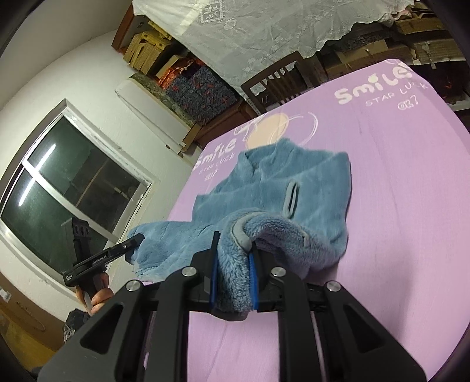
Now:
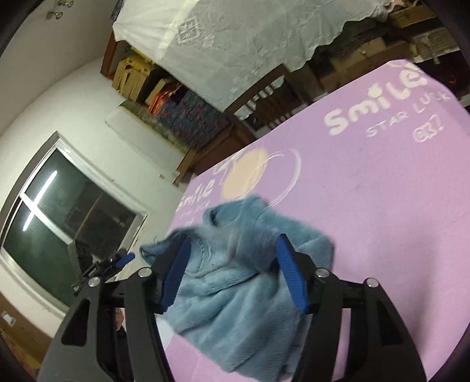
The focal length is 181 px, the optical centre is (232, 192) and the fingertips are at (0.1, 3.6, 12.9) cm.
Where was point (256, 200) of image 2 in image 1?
[288, 140]
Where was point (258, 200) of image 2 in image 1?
[290, 140]
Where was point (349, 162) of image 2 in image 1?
[353, 119]
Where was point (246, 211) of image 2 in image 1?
[280, 147]
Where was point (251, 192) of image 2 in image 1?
[280, 138]
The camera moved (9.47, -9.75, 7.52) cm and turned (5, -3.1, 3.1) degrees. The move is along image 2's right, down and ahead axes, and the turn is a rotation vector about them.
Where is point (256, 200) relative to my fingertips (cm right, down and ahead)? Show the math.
In image 1: (288, 140)
Lens distortion: too large to triangulate
Depth ≈ 28.8 cm
Right of the camera = (x − centre x) × depth ÷ focal length = (256 − 232) × 28.8 ÷ 181 = 3.8 cm
Down from the camera = (y − centre y) × depth ÷ focal length = (200 − 192) × 28.8 ÷ 181 = 1.3 cm
From the fingertips = (right, down, depth) − fingertips = (3.8, 1.3, 28.8) − (0.1, 3.6, 12.9) = (3.7, -2.3, 15.9) cm
If I closed now, would that point be between the fingertips? no
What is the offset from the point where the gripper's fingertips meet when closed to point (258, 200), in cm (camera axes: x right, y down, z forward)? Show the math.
In image 1: (290, 140)
Lens distortion: too large to triangulate
Depth ≈ 28.8 cm
Right of the camera = (x − centre x) × depth ÷ focal length = (258 − 232) × 28.8 ÷ 181 = 4.1 cm
Down from the camera = (y − centre y) × depth ÷ focal length = (200 − 192) × 28.8 ÷ 181 = 1.3 cm
From the fingertips = (right, down, depth) − fingertips = (4.1, 1.3, 28.8) − (0.1, 3.6, 12.9) = (4.0, -2.3, 15.9) cm
If I closed now, would that point be between the fingertips? no
